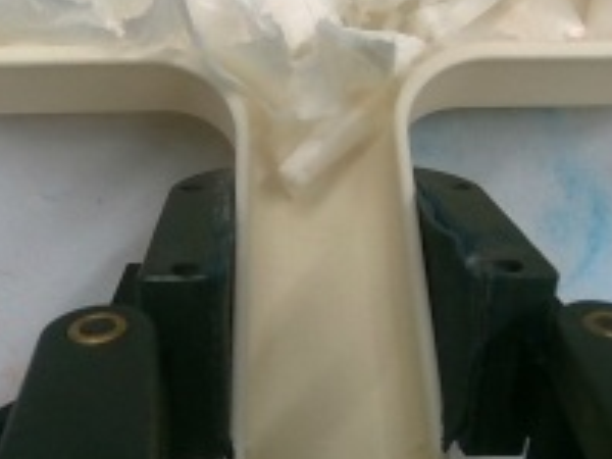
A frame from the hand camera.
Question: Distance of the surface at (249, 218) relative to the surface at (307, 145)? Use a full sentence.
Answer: The direct distance between the surface at (307, 145) and the surface at (249, 218) works out to 0.6 in.

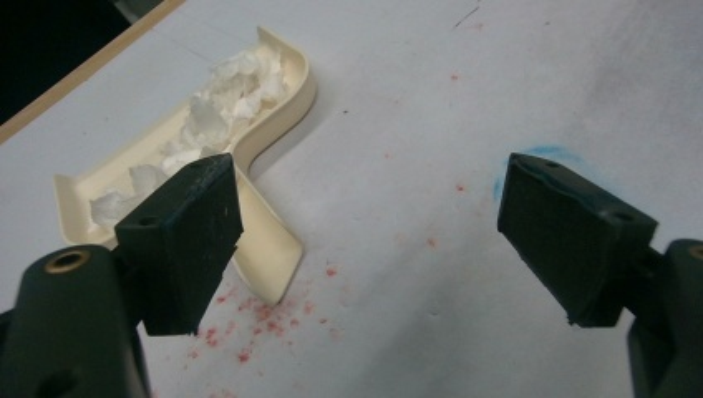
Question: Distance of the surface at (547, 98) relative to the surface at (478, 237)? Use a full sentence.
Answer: The direct distance between the surface at (478, 237) and the surface at (547, 98) works out to 3.2 in.

